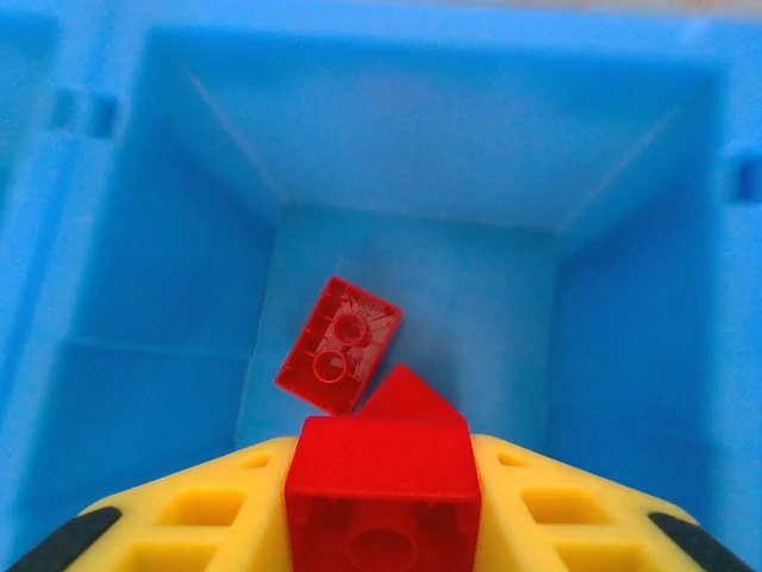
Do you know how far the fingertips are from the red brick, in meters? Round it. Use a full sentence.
The distance from the fingertips to the red brick is 0.02 metres.
